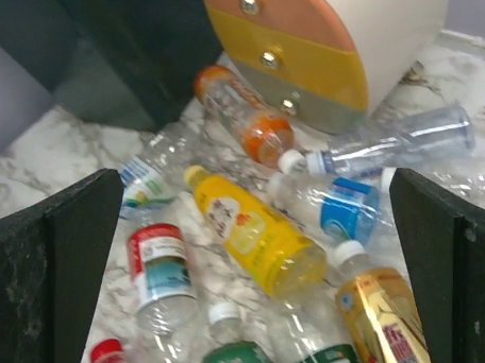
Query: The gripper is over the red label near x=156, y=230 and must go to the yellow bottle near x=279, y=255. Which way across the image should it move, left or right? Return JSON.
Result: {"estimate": "right"}
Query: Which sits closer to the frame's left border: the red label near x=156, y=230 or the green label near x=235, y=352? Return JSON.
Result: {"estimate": "the red label"}
